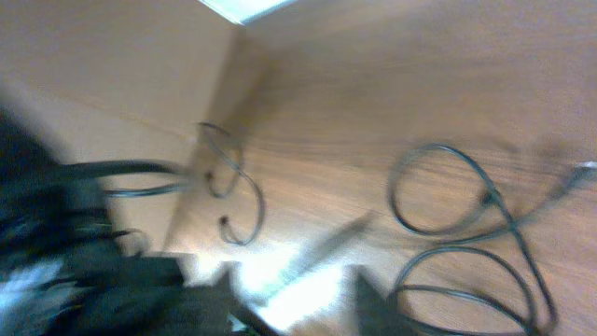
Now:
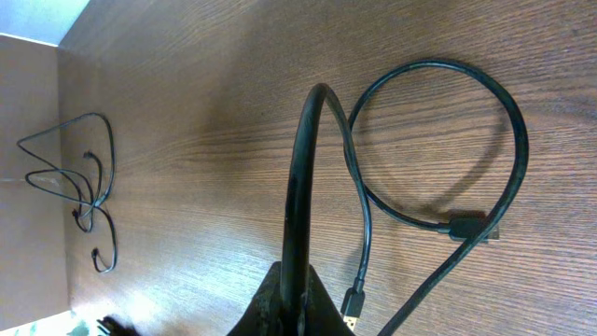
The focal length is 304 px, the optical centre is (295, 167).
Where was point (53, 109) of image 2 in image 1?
[215, 76]
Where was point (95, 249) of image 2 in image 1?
[224, 217]
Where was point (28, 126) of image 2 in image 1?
[192, 84]
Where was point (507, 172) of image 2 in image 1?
out of view
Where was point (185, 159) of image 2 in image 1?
[416, 167]
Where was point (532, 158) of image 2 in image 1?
out of view
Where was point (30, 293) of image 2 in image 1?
[137, 232]
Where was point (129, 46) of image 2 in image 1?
[354, 41]
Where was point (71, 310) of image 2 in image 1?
hidden
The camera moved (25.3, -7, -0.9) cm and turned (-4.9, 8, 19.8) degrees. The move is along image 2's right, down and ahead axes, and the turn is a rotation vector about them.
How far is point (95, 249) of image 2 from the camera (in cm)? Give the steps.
Same point in image 1: (224, 217)
Lens distortion: small
Without the rotation = (224, 217) rotated by (4.9, -8, -19.8) degrees = (197, 221)
Disparity in x = 197 - 95 = 102 px
Pixels from centre = 197 - 295 = -98 px
Depth = (focal length · move right - pixels from centre · move ahead) / disparity = (304 · 25.3 - (-98) · (-0.9)) / 102 = (7691.2 - 88.2) / 102 = 7603 / 102 = 74.5 cm
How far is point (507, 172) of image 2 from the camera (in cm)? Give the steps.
Same point in image 1: out of view, so can't triangulate
Estimated depth ≈ 18.6 cm
